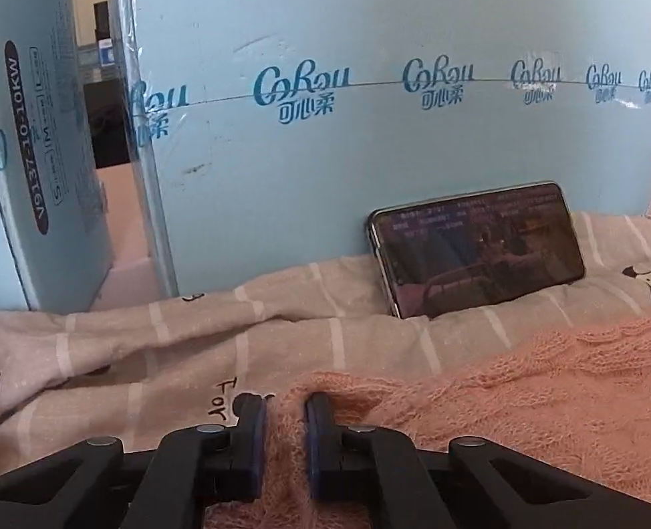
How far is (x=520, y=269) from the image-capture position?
1.016 feet

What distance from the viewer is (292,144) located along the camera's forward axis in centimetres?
25.8

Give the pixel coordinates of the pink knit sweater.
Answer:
[590, 393]

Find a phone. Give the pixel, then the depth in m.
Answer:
[478,247], 0.303 m

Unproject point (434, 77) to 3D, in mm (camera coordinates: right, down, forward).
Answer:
(66, -112, 279)

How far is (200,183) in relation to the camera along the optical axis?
0.806ft

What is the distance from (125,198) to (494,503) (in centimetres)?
54.4

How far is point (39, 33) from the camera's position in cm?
26.4

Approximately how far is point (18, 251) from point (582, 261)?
367 mm

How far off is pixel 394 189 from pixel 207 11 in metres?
0.15

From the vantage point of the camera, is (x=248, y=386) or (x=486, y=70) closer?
(x=248, y=386)

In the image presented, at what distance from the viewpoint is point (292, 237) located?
276 millimetres

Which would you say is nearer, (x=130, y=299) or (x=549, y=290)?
(x=549, y=290)

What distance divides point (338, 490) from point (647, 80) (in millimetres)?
463

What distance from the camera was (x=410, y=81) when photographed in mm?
274

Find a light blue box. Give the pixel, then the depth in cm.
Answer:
(387,25), 25.8 cm

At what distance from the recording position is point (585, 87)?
0.34m

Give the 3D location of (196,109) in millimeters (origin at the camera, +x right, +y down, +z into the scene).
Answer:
(-62, -77, 232)

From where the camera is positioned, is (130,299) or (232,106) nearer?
(232,106)

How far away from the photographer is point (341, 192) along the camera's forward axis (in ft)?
0.92
